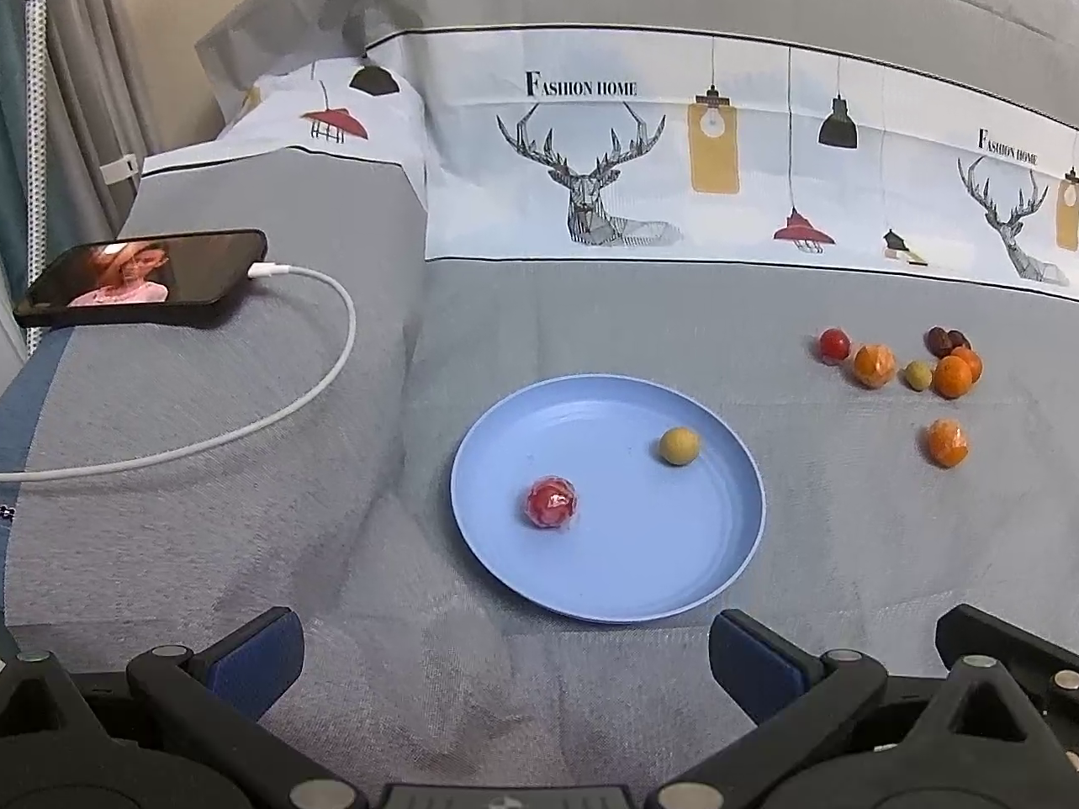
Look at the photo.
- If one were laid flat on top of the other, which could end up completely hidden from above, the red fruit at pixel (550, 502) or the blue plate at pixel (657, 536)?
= the red fruit
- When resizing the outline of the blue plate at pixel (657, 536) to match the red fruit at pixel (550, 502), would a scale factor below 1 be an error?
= no
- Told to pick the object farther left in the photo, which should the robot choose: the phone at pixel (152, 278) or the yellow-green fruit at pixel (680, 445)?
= the phone
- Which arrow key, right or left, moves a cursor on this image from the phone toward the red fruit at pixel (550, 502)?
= right
